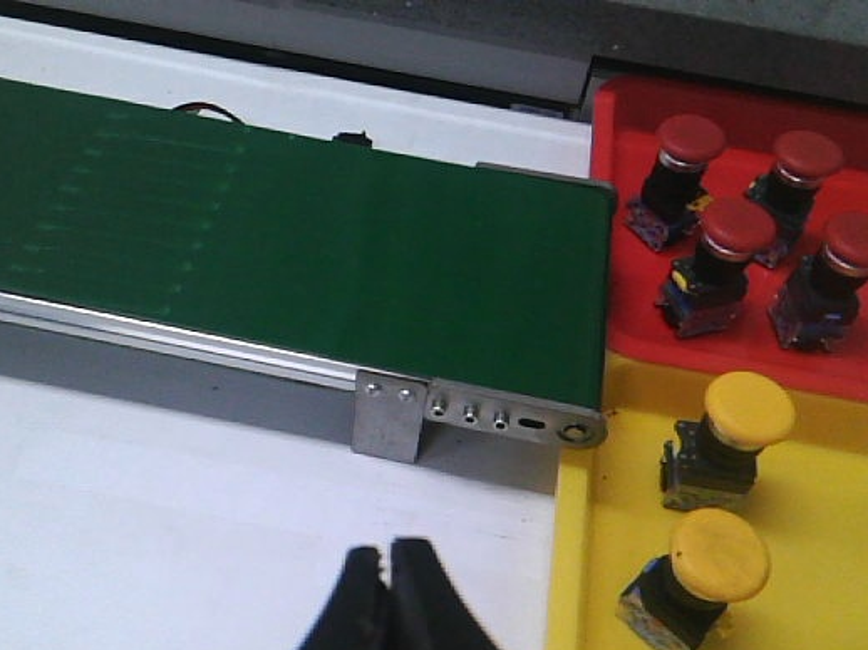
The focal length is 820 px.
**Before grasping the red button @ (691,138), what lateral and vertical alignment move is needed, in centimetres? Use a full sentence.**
The sideways and vertical offset from the gripper's axis to the red button @ (691,138) is 16.8 cm right and 3.6 cm up.

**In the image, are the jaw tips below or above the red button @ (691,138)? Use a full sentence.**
In the image, the jaw tips are below the red button @ (691,138).

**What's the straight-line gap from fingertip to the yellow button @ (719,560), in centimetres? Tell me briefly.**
Distance from the fingertips to the yellow button @ (719,560): 24.1 cm.

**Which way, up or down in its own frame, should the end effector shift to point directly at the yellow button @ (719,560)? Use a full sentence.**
For pointing at the yellow button @ (719,560), the required vertical shift in the gripper's frame is down.

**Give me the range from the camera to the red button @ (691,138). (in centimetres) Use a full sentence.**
The z-distance from the camera to the red button @ (691,138) is 46.8 cm.

